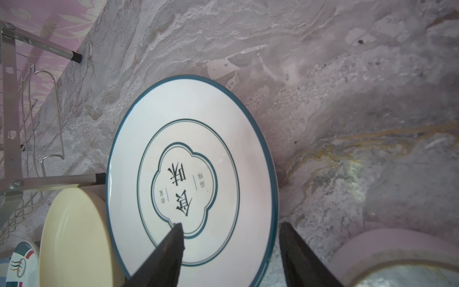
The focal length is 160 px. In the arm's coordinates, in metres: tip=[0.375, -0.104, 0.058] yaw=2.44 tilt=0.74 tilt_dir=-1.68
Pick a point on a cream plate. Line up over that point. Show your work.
Cream plate: pixel (190, 171)
Where the gripper would land: (249, 214)
Error right in the image ≈ -0.064 m
Error up in the image ≈ 0.029 m
Image right, in the arm's axes = (cos(yaw), sin(yaw)) = (cos(2.44), sin(2.44)) = (-0.764, 0.645)
Image up, in the arm's axes = (-sin(yaw), cos(yaw)) = (-0.645, -0.764)
Move = error right × image right + error up × image up = -0.064 × (-0.764, 0.645) + 0.029 × (-0.645, -0.764) = (0.030, -0.063) m
New position = tip + move = (0.375, -0.104) + (0.030, -0.063) = (0.405, -0.167) m
Length of the move = √(0.030² + (-0.063)²) = 0.070 m
Lined up before the move (within 0.02 m)? 0.070 ≥ 0.02, so no
